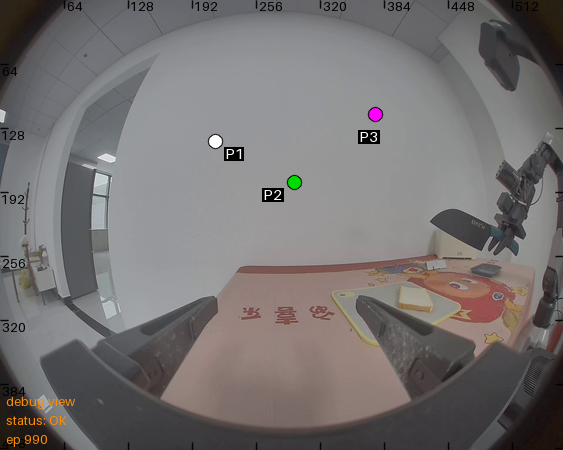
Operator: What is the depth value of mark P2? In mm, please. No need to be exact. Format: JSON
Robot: {"value_mm": 638}
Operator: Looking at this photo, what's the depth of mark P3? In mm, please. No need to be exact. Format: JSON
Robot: {"value_mm": 645}
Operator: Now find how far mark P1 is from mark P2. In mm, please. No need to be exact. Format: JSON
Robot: {"value_mm": 418}
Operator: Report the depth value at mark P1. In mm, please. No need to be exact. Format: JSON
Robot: {"value_mm": 623}
